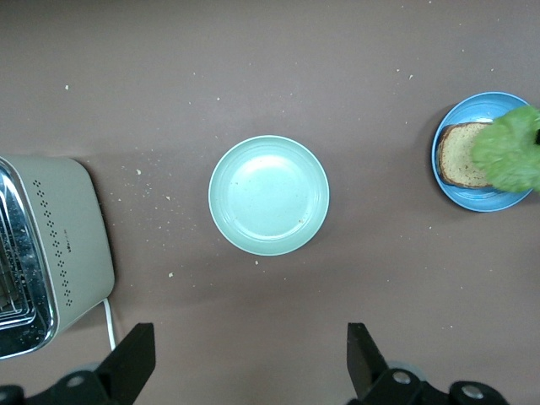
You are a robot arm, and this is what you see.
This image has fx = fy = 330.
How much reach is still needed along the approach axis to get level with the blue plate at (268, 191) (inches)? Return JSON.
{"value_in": 15.6}
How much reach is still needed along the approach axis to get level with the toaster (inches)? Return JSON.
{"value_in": 9.3}
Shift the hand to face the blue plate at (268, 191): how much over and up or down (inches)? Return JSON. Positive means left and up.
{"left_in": -0.1, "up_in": 2.0}
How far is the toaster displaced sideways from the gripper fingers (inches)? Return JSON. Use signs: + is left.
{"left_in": 10.2}
